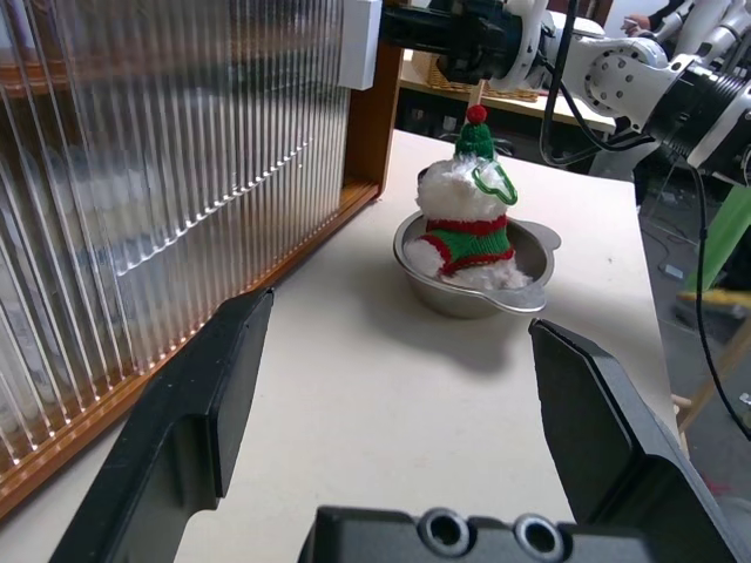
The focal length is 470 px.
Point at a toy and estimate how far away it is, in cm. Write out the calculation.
Location: (465, 192)
Edge pixels: (420, 208), (515, 194)
Span in the image = sqrt((515 - 420)**2 + (208 - 194)**2) = 96 px
True span ~ 6.7 cm
Depth = focal length * true span / span in the image = 470 * 6.7 / 96 = 32.8 cm
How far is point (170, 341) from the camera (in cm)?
23.8
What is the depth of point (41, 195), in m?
0.16
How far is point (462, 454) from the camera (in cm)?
23.3
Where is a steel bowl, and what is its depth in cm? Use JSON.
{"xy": [535, 241], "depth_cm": 35.3}
